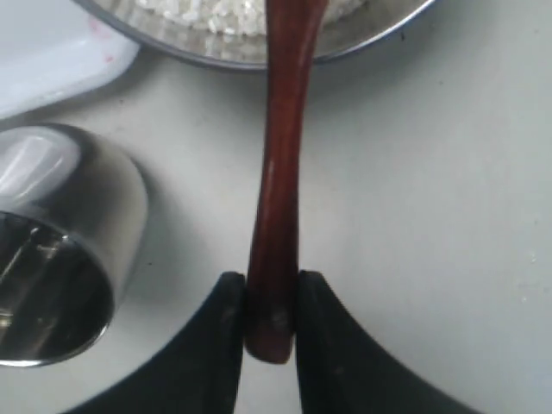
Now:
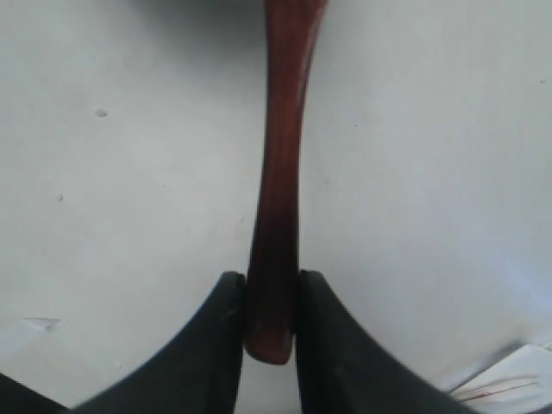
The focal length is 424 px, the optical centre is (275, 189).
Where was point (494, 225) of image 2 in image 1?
out of view
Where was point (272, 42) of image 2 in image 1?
moved
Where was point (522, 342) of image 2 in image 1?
out of view
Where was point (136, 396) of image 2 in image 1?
on the gripper
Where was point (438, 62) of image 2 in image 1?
hidden
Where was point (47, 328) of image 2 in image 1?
out of view
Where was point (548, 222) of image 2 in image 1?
out of view
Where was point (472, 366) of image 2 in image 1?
out of view
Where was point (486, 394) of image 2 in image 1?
out of view
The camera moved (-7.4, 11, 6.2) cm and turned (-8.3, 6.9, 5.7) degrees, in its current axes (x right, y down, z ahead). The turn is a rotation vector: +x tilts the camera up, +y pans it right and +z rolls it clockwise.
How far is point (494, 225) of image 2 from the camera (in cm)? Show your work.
In image 1: out of view, so can't triangulate
Depth by eye ≈ 30.4 cm
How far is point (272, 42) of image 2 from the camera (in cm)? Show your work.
In image 1: it moved, so can't triangulate
Depth by eye ≈ 9.5 cm
